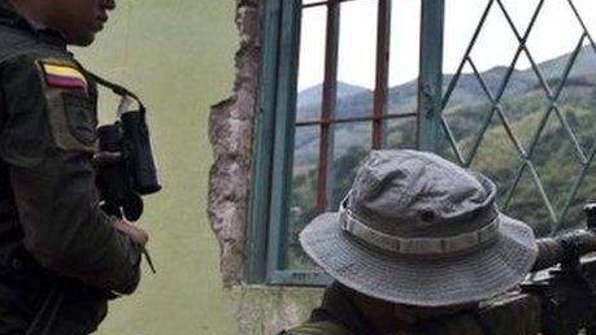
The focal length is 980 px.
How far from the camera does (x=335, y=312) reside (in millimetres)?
1482

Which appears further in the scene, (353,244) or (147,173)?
(147,173)

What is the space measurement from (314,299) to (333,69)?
0.80 metres

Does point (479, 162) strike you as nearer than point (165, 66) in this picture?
No

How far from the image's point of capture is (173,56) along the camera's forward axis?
3.59m

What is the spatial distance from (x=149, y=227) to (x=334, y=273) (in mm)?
2214

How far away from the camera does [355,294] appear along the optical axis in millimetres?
1485

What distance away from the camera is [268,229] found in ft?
11.0

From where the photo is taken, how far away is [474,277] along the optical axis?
1413 millimetres

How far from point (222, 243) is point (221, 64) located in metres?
0.63

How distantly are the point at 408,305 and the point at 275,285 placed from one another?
1.80 m

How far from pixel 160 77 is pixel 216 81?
28cm

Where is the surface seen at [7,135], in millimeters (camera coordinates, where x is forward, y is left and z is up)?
(1891, 545, 61)

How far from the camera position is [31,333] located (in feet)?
6.27

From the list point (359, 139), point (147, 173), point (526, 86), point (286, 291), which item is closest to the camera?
point (147, 173)

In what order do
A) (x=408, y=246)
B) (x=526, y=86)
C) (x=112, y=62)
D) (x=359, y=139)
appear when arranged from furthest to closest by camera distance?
(x=359, y=139), (x=526, y=86), (x=112, y=62), (x=408, y=246)

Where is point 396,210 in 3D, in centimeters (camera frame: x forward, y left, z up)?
(141, -14, -6)

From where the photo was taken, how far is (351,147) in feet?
31.9

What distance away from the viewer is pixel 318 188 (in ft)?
10.9

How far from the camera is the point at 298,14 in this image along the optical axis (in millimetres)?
3417

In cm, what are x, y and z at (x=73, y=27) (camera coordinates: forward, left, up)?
(217, 49, 31)

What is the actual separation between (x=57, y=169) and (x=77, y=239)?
135 mm

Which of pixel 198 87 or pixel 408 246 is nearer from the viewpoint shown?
pixel 408 246
